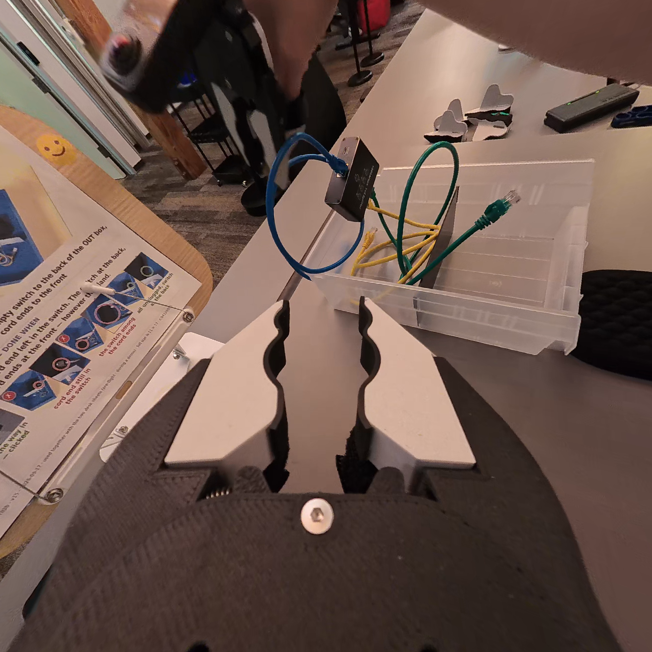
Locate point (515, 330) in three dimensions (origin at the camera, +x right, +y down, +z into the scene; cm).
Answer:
(19.3, 0.4, 27.8)

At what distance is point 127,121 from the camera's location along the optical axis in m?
3.57

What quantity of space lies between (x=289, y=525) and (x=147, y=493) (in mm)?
32

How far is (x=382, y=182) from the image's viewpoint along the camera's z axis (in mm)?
432

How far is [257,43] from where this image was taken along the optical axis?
196 mm

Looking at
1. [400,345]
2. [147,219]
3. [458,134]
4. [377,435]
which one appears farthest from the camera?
[458,134]

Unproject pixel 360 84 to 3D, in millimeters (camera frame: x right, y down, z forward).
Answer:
(333, -2361, 2672)

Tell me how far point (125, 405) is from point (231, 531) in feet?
0.95

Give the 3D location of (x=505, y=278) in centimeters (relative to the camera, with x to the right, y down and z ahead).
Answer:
(24.2, -6.4, 36.8)

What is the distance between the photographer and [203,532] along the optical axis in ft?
0.16

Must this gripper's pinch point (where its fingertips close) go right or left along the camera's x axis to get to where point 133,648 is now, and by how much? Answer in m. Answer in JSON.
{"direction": "left", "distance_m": 0.026}

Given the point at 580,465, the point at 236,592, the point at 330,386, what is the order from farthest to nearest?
the point at 330,386 > the point at 580,465 > the point at 236,592

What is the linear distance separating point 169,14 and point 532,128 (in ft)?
2.24

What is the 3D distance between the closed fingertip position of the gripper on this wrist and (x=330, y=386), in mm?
232

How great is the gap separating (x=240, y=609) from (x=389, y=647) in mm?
22

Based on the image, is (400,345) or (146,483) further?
(400,345)

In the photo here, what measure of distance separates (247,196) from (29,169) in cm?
198.6

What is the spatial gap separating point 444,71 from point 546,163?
737 millimetres

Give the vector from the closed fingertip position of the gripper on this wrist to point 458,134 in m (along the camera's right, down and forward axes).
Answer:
(0.290, -0.402, 0.443)

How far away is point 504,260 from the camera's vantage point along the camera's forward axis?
0.38 metres

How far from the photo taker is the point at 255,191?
201.6cm

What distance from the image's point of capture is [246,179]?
2242mm

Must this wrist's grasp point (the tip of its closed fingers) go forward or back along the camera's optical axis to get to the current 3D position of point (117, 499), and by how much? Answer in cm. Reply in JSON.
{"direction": "back", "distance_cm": 9.6}

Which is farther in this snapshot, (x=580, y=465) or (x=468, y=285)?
(x=468, y=285)

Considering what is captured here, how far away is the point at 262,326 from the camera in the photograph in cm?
11.0

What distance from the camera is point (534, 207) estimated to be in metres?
0.36

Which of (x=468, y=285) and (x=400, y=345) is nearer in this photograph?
(x=400, y=345)
